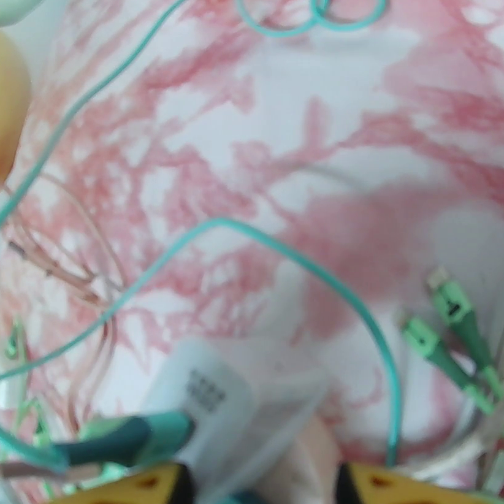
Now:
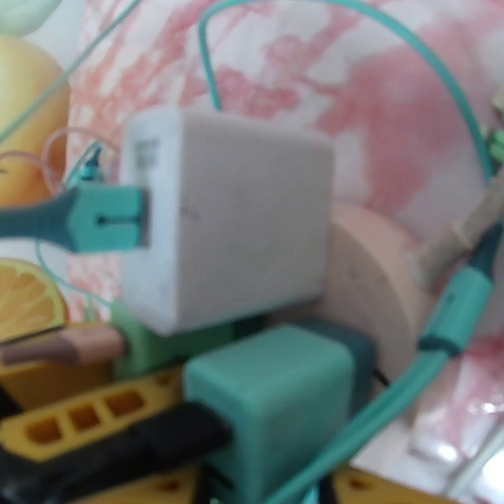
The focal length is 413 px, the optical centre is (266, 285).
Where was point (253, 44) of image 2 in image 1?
[223, 140]
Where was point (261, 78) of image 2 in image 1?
[224, 179]
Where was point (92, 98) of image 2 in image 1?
[52, 117]
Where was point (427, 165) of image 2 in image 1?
[355, 315]
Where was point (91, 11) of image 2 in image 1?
[70, 19]
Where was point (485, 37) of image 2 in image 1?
[439, 217]
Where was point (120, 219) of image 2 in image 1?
moved
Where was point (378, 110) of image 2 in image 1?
[324, 253]
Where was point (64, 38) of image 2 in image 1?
[37, 37]
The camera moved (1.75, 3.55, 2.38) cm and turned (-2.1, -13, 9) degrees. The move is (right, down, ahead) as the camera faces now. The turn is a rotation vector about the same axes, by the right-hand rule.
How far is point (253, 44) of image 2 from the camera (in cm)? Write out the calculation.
Match in image 1: (223, 140)
Lens distortion: too large to triangulate
Estimated depth ≈ 16.9 cm
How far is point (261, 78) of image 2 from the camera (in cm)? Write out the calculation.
Match in image 1: (224, 179)
Lens distortion: too large to triangulate
Estimated depth ≈ 16.8 cm
